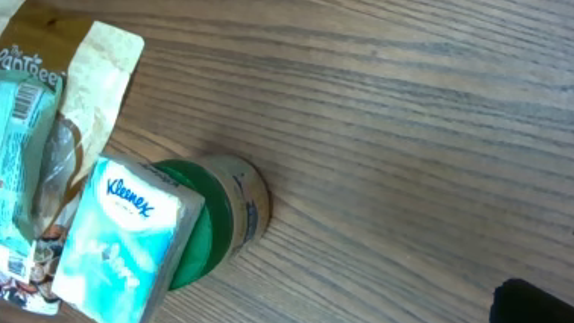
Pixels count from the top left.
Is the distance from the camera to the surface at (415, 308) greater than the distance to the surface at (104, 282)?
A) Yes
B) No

A

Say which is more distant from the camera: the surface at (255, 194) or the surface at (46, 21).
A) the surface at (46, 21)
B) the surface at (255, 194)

A

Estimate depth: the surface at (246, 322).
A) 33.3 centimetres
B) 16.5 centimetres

A

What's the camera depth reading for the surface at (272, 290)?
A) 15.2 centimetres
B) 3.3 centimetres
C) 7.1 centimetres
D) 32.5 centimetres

D

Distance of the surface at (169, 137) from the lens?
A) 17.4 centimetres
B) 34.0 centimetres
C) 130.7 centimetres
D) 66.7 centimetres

B

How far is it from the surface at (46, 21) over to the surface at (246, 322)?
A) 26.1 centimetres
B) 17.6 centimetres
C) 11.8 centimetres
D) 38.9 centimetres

A

